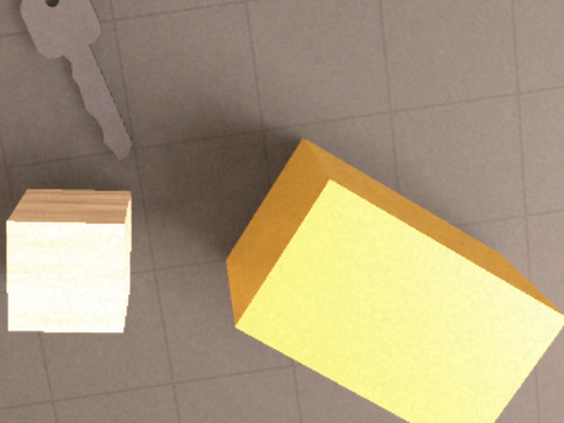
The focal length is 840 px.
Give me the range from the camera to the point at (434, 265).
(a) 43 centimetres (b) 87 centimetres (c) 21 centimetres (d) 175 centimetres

(c)

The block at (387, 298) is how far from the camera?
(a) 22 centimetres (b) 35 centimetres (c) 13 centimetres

(a)

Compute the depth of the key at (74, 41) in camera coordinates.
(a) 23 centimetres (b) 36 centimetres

(a)

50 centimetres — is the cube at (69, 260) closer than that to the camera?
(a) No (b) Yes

(b)

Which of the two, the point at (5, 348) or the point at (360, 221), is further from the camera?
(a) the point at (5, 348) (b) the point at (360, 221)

(a)

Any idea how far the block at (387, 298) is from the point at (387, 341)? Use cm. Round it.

1 centimetre

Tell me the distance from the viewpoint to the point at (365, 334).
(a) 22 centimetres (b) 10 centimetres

(a)

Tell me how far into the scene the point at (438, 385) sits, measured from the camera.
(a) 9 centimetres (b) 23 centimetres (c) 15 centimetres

(b)

